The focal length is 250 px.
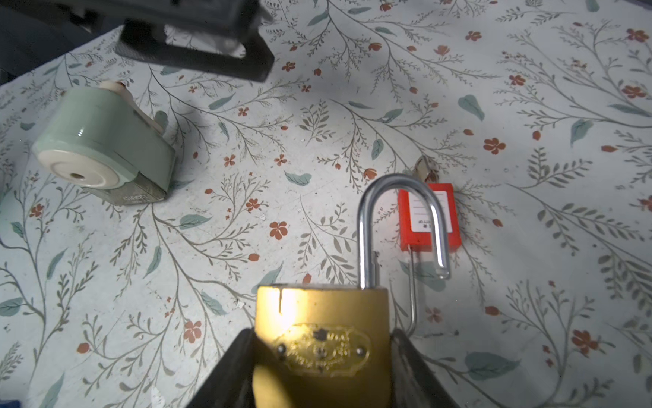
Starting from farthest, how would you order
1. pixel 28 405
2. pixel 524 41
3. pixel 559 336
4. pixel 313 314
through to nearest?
pixel 524 41 > pixel 28 405 > pixel 559 336 > pixel 313 314

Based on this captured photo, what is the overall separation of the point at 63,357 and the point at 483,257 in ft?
1.091

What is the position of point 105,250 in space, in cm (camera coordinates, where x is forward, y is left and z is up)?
(23.3, 20.7, -4.0)

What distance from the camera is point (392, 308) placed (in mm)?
180

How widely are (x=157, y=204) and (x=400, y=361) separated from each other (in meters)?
0.257

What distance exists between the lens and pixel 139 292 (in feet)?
0.691

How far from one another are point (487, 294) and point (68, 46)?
681 mm

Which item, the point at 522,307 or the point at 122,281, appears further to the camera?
the point at 122,281

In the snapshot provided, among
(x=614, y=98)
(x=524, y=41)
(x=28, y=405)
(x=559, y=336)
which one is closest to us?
(x=559, y=336)

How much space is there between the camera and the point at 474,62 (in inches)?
10.41

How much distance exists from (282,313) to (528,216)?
0.203 m

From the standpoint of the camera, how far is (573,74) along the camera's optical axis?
0.241 m

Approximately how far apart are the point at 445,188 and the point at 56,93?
1.706 ft

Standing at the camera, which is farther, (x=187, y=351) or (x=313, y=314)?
(x=187, y=351)

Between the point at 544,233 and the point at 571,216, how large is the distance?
0.025 metres

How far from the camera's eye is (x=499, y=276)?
0.179m

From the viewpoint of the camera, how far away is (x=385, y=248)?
0.198 m

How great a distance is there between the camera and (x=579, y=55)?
24.9 cm

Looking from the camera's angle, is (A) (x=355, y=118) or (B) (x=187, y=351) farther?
(A) (x=355, y=118)

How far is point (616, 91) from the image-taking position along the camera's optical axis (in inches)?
8.90

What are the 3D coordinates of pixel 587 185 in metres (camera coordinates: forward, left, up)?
(0.197, -0.203, 0.014)

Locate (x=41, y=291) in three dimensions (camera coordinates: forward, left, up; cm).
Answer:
(22.4, 25.7, -7.4)

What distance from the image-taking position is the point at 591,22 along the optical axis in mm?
264
